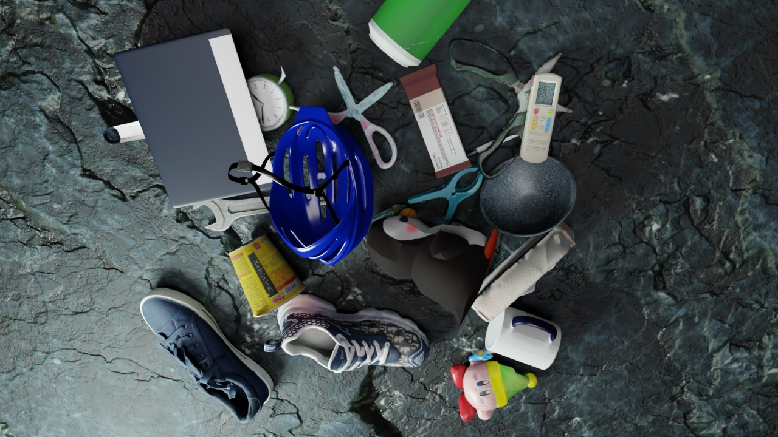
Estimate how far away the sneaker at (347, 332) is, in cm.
92.1
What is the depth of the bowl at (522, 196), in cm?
82.4
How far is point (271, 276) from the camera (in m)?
0.87
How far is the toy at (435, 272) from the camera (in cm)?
82.3
